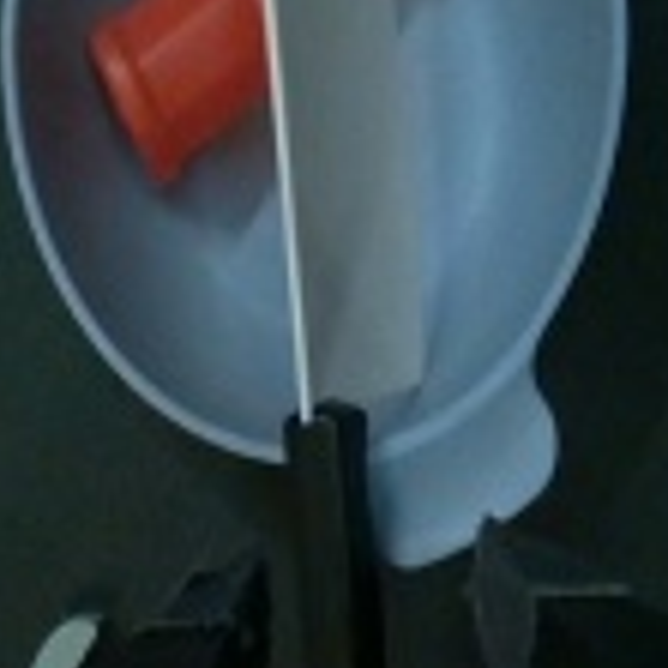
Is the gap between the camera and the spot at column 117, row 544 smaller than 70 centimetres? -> Yes
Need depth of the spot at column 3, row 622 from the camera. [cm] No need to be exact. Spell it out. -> Twenty-seven centimetres
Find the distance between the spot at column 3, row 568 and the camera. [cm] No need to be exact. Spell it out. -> Twenty-seven centimetres
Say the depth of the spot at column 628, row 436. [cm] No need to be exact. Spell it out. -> Twenty-seven centimetres
